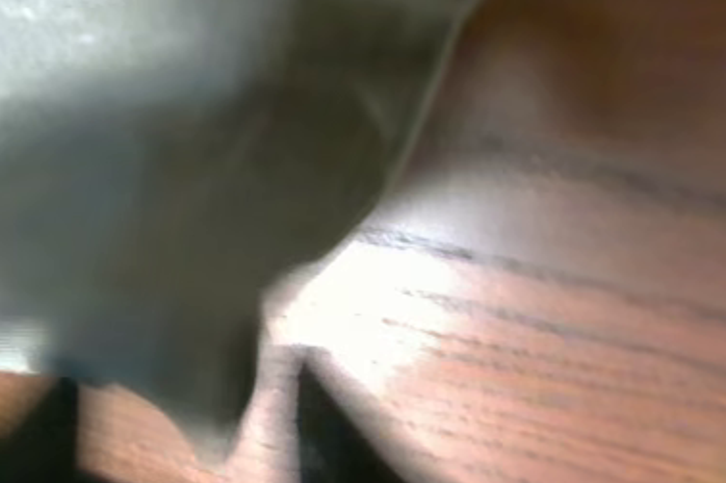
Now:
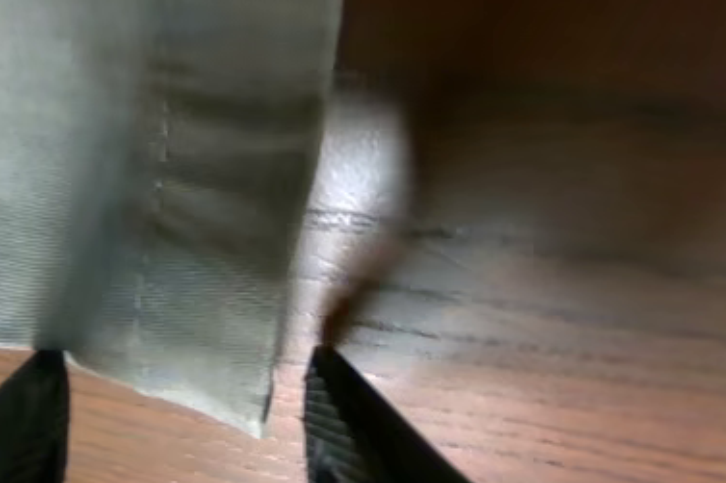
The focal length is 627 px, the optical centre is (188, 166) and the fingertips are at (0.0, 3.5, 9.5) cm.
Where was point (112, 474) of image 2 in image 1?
[137, 447]
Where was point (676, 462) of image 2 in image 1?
[626, 457]
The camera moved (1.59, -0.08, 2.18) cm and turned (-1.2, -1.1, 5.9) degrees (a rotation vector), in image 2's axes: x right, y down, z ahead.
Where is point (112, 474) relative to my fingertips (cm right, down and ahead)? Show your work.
Same point in image 1: (137, 447)
Lens distortion: small
Corrected for the turn = (137, 447) rotated by (1.2, 1.1, -5.9) degrees = (178, 434)
Parallax in x = 178 - 112 = 66 px
Pixels from centre = 178 - 188 = -10 px
Depth = (focal length * move right - pixels from centre * move ahead) / parallax = (627 * 1.59 - (-10) * 2.18) / 66 = (996.93 - (-21.8)) / 66 = 1018.73 / 66 = 15.4 cm
Right of the camera = (x - centre x) * depth / focal length = (112 - 188) * 15.4 / 627 = -1.9 cm
Down from the camera = (y - centre y) * depth / focal length = (474 - 166) * 15.4 / 627 = 7.6 cm
From the fingertips = (right, down, depth) - fingertips = (-1.9, 7.6, 15.4) - (0.0, 3.5, 9.5) = (-1.9, 4.1, 5.9) cm
Between the fingers? no
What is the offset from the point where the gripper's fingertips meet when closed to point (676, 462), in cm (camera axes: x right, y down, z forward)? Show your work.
Same point in image 1: (626, 457)
Lens distortion: small
Corrected for the turn = (626, 457) rotated by (1.2, 1.1, -5.9) degrees = (667, 398)
Parallax in y = 398 - 462 = -64 px
Pixels from centre = 398 - 166 = 232 px
Depth = (focal length * move down - pixels from centre * move ahead) / parallax = (627 * (-0.08) - 232 * 2.18) / (-64) = (-50.16 - 505.76) / (-64) = -555.92 / (-64) = 8.7 cm
Right of the camera: about 6.9 cm
Down from the camera: about 4.2 cm
From the fingertips = (right, down, depth) - fingertips = (6.9, 4.2, 8.7) - (0.0, 3.5, 9.5) = (6.9, 0.7, -0.8) cm
Between the fingers? no
